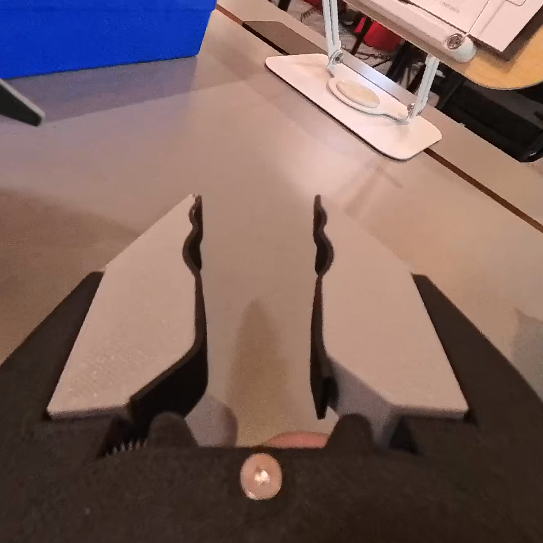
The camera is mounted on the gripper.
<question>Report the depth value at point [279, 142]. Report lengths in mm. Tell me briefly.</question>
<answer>Seen from the camera, point [279, 142] lies at a depth of 330mm.</answer>
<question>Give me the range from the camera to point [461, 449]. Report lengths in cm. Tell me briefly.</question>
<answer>From where the picture was taken, point [461, 449] is about 6.2cm away.</answer>
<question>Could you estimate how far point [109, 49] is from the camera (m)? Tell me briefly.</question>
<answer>Point [109, 49] lies at roughly 0.292m from the camera.</answer>
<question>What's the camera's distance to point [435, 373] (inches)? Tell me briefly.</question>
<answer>Point [435, 373] has a depth from the camera of 2.8in.</answer>
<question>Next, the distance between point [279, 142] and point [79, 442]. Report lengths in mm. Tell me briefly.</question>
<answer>The straight-line distance between point [279, 142] and point [79, 442] is 313mm.</answer>
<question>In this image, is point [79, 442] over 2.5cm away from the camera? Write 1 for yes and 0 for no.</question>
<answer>1</answer>
